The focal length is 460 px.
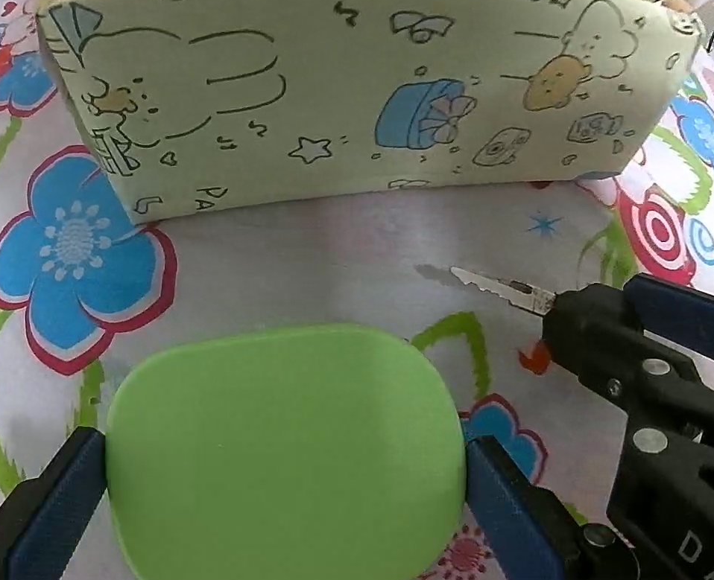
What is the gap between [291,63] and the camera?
3.80 inches

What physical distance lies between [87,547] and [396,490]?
0.329ft

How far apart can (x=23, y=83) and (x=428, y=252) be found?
215 millimetres

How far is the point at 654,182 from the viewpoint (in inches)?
7.85

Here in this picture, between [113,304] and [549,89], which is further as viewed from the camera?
[113,304]

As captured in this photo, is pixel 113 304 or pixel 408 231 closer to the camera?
pixel 113 304

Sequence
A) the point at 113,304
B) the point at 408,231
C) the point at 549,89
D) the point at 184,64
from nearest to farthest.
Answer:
the point at 184,64 → the point at 549,89 → the point at 113,304 → the point at 408,231

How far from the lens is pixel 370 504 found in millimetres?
101

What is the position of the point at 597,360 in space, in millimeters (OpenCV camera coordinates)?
(64, 18, 108)

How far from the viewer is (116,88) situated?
8.9 centimetres

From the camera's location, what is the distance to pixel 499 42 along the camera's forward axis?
3.91 inches

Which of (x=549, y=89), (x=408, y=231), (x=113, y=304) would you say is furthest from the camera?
(x=408, y=231)

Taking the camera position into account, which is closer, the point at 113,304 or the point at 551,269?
the point at 113,304

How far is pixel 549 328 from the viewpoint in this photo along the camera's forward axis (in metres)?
0.13

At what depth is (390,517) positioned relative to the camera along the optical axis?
0.10 meters

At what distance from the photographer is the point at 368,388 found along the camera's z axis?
0.11m

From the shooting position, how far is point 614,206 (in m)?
0.19

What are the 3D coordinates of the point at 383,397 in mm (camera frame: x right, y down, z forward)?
(7, 26, 109)

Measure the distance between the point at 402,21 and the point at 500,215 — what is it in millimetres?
100

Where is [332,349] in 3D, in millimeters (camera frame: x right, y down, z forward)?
(-6, 14, 111)

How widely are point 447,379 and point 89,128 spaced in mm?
133

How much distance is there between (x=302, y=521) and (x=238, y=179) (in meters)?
0.10

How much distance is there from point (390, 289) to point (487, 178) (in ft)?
0.19
